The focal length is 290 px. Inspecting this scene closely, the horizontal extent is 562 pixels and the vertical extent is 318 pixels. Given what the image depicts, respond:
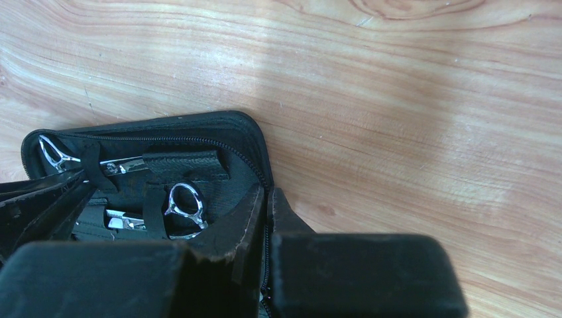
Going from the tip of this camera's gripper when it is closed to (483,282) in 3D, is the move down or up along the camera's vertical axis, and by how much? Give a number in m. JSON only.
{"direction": "down", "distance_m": 0.038}

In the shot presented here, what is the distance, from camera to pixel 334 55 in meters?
0.119

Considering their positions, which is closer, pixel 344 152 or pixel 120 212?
pixel 344 152

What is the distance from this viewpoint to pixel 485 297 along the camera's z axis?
12.8 cm

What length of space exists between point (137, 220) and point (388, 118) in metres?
0.175

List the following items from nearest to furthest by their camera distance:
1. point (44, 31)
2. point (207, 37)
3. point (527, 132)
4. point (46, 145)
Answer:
point (527, 132) < point (207, 37) < point (44, 31) < point (46, 145)

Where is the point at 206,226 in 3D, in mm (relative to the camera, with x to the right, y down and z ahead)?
(-44, 42, 175)

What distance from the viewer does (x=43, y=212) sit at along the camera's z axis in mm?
155

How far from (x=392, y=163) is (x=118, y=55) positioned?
163 millimetres

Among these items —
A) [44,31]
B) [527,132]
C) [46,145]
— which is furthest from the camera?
[46,145]

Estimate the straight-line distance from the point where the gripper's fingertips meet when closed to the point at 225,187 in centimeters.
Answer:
2.8

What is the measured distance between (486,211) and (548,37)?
0.066m

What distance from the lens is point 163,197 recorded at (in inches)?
6.99

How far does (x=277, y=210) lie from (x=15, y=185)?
18.0 cm

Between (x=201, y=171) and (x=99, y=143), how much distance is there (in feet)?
0.283

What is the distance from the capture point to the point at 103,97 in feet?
0.608

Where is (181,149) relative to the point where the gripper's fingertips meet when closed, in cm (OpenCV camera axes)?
(-4.9, -2.3, 1.1)

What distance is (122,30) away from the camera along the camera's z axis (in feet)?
0.523

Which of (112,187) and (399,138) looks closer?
(399,138)

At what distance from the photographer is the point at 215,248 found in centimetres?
7.1

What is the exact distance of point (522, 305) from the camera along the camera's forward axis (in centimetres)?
12.3

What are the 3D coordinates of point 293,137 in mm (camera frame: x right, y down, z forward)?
(8, -10, 140)

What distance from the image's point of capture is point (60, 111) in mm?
210

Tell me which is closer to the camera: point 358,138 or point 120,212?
point 358,138

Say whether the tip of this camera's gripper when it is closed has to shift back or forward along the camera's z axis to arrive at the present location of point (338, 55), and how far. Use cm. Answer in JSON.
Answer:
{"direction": "back", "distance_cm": 3.1}

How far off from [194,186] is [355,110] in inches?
4.00

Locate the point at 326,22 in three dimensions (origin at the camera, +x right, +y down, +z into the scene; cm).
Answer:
(2.0, -5.5, 11.6)
